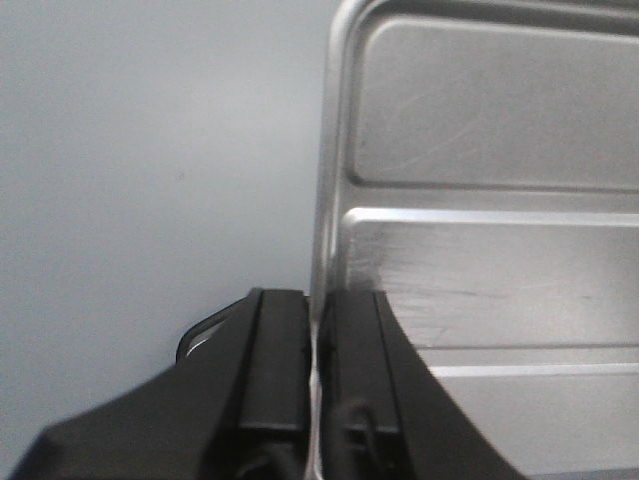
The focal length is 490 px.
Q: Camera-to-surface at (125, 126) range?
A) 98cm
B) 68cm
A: A
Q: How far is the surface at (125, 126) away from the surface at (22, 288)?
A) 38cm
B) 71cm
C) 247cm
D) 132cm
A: A
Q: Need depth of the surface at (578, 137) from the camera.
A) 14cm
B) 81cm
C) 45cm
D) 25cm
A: A
